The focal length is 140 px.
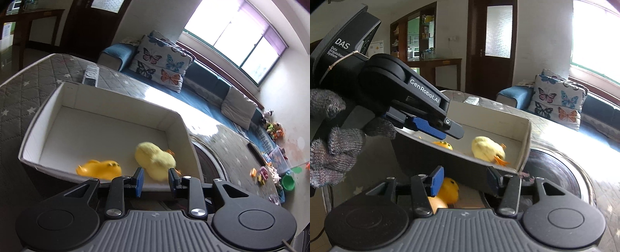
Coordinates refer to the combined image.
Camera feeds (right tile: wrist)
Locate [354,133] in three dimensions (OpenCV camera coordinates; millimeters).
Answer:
(-100, 0, 105)

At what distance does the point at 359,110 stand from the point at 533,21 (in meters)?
2.183

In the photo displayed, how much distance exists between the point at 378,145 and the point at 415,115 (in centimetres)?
27.2

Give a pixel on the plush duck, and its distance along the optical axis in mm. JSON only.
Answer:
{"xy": [488, 148], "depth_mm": 246}

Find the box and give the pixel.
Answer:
[525,139]

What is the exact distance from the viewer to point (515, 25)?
1510 millimetres

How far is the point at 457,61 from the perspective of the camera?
2.283m

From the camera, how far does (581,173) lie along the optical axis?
0.855 feet

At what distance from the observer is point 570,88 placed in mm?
1155

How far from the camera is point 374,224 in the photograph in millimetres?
41

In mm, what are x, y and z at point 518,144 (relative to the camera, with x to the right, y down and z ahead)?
(142, 29, 348)

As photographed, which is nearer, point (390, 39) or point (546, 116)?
point (546, 116)

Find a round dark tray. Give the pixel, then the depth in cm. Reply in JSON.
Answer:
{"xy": [554, 174], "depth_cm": 26.9}

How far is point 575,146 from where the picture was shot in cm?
35.3

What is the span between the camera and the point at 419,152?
26.7 centimetres

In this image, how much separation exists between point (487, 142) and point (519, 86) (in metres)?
1.471

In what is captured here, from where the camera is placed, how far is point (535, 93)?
1.423m

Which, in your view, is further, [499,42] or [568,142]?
[499,42]

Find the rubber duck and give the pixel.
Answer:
[444, 145]

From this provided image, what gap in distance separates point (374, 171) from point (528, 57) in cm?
205.7

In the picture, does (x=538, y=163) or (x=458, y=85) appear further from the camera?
(x=458, y=85)
